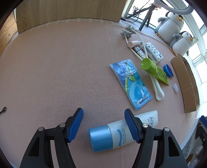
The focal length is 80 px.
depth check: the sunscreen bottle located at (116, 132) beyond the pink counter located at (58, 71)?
nope
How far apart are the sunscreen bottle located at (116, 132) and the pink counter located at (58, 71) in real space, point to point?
Roughly 152 mm in a straight line.
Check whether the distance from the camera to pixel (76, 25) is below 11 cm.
nope
